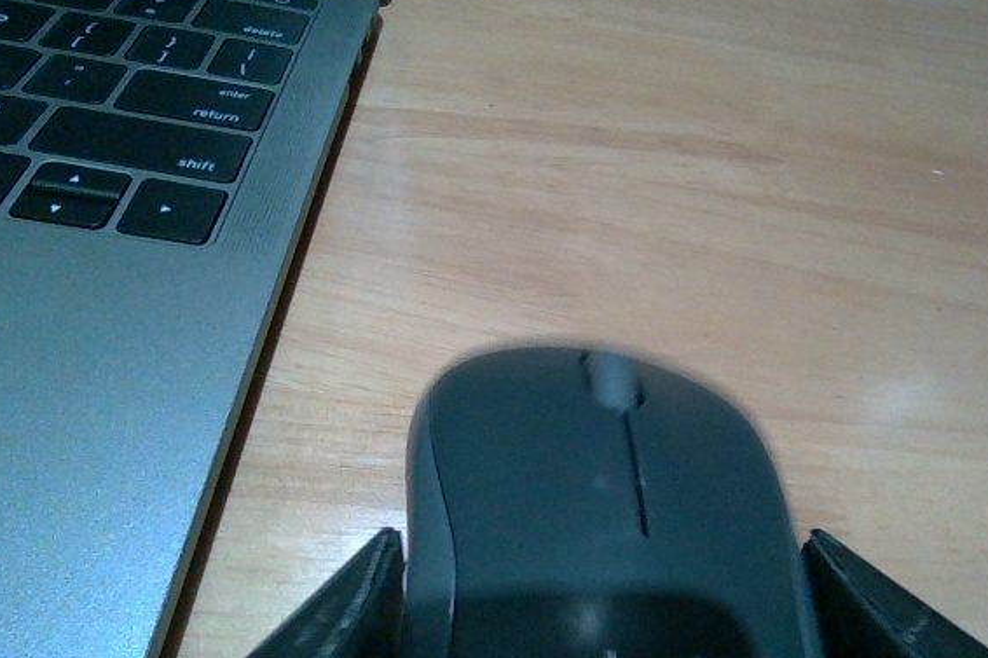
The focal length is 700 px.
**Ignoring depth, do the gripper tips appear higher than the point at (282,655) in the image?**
yes

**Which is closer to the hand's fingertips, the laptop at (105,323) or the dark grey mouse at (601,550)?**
the dark grey mouse

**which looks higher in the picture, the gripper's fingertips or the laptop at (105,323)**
the laptop at (105,323)

